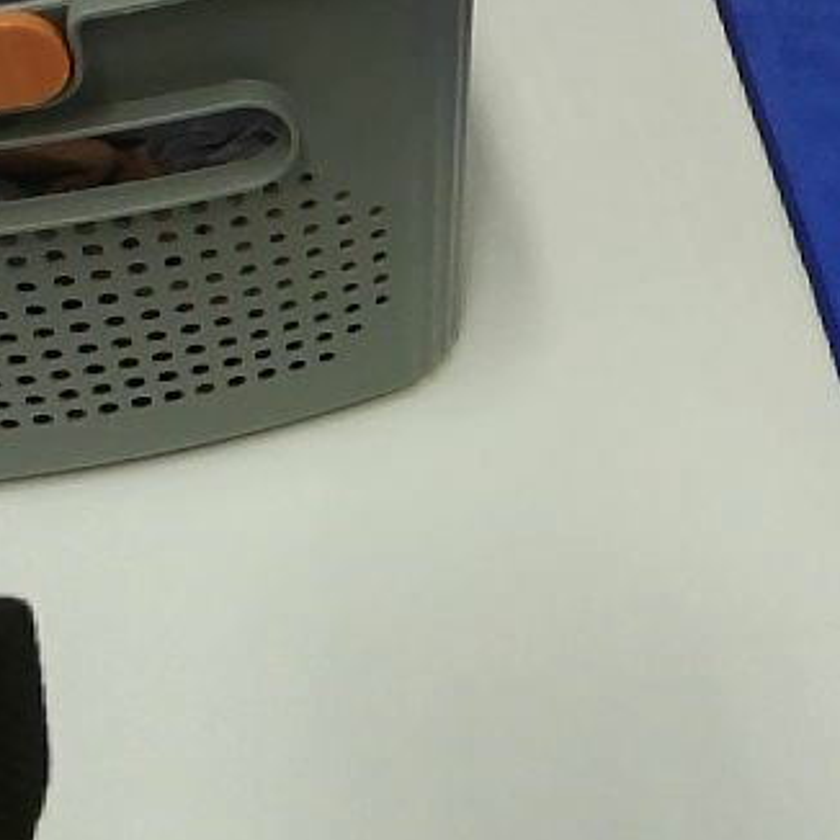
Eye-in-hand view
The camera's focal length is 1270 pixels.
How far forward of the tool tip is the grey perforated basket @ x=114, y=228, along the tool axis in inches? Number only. 9.6
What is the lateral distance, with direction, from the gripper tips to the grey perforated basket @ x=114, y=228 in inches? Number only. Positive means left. 3.8
